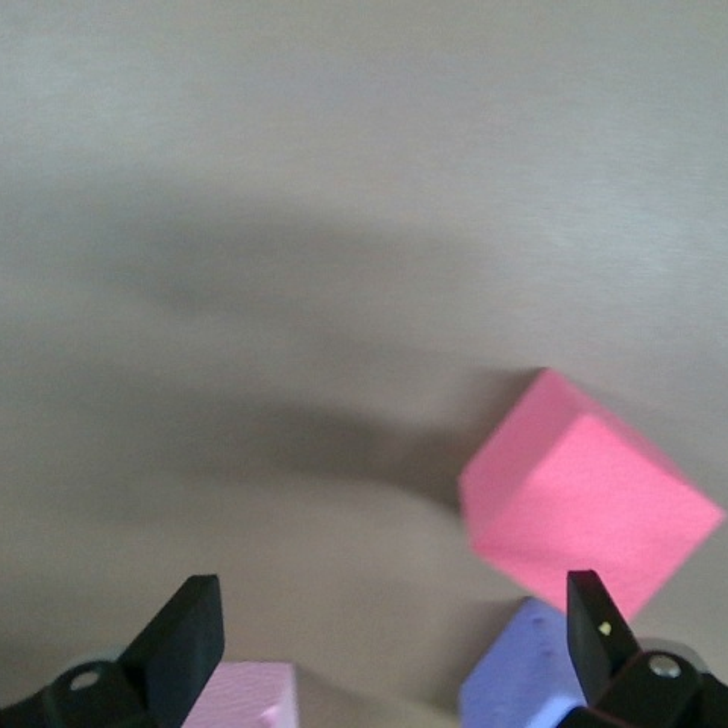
- How much left-right adjustment before the fingers are lined up with the light blue block near (524, 686)?
A: right by 0.045 meters
B: left by 0.045 meters
- A
- How far into the scene is the light blue block near (524, 686), counting from the camera?
A: 0.220 meters
B: 0.372 meters
- A
- What left-right and up-down translation of the end effector aligns it with the pink block near (567, 492), leaving depth alone?
A: right by 0.054 meters; up by 0.016 meters
B: left by 0.054 meters; up by 0.016 meters
- A
- What is the depth gap between the gripper fingertips and the pink block near (567, 492), along the approach direction only?
A: 0.015 meters
B: 0.005 meters
C: 0.027 meters
D: 0.008 meters
- C
